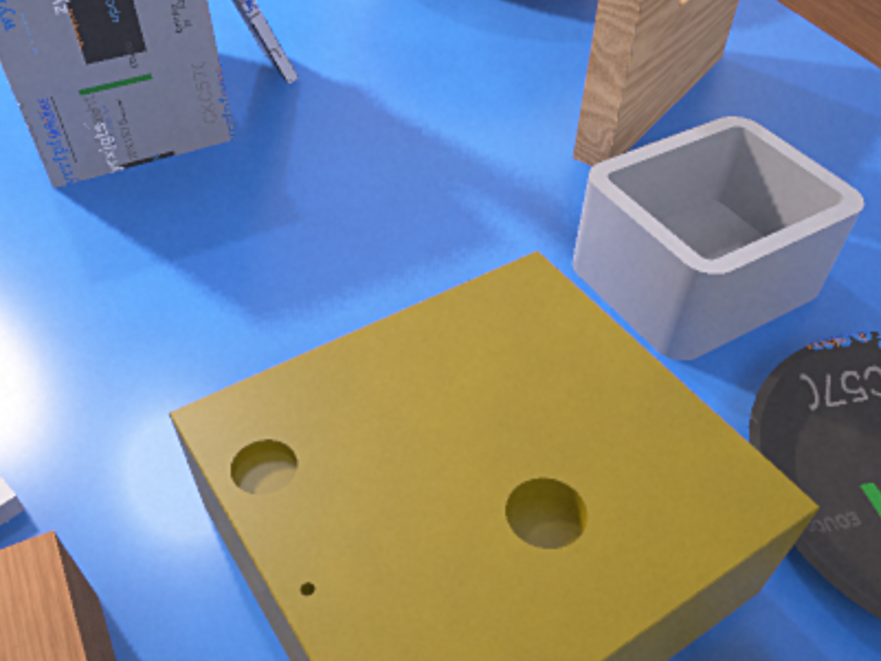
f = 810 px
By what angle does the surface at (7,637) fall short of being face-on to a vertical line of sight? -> 0°
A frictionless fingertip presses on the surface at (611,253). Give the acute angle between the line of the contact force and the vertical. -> 90°
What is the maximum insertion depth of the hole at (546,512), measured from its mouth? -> 12 millimetres
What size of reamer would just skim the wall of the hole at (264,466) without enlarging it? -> 21 millimetres
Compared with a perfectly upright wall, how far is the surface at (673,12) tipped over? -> 2°
